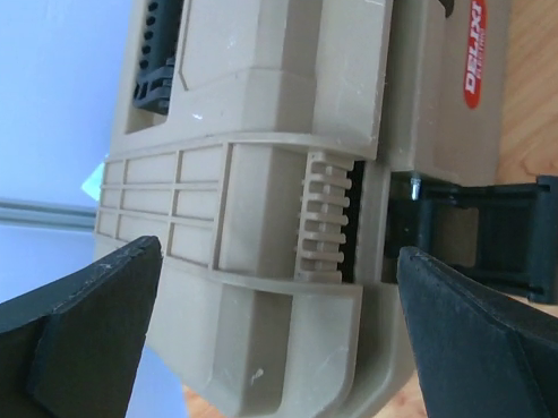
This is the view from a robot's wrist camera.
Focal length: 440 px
Determine whether the black latch at (x=515, y=231) is positioned to the right of the gripper in the frame. (yes/no) Yes.
How far forward along the tool axis does the red label at (x=478, y=10) sit relative to the gripper's fingertips in mm? Roughly is fine. Leave out the unit. 206
How far to go forward till I'm level with the black latch at (x=515, y=231) in mm? Roughly is fine. Leave out the unit. 26
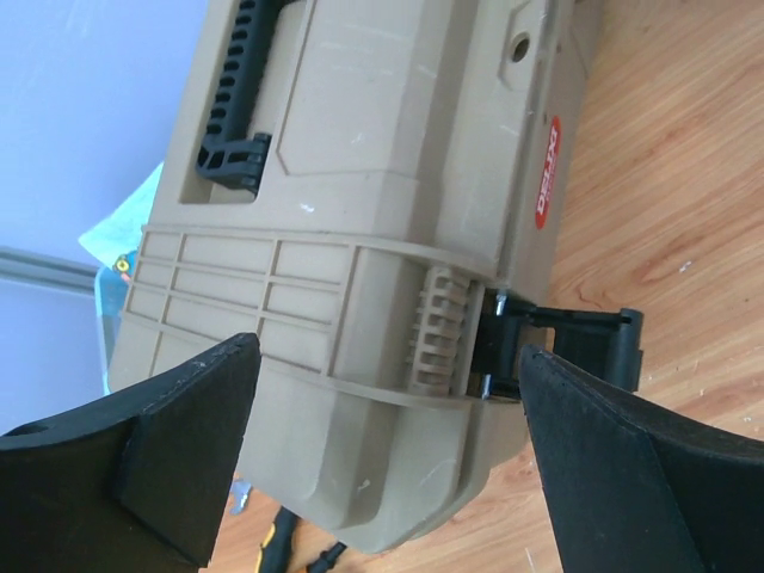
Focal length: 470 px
Determine whether the black latch at (x=595, y=340) is positioned to the right of the gripper in the frame. (yes/no) Yes.
How far forward along the tool axis does the black latch at (x=595, y=340) sit relative to the gripper's fingertips in mm? Roughly is fine. Leave out the unit. 38
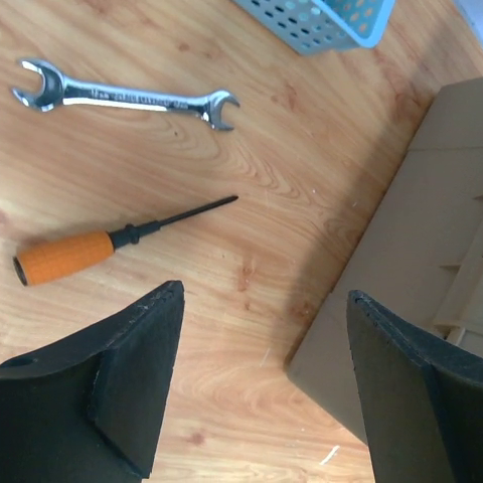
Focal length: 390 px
Determine whether the orange-handled screwdriver at (x=47, y=262) is positioned to the right of the gripper in the frame. (yes/no) No.
How far forward along the tool axis does the shiny steel wrench at (x=60, y=90) sit relative to the gripper's fingertips in mm? Roughly is fine. Leave out the unit. 175
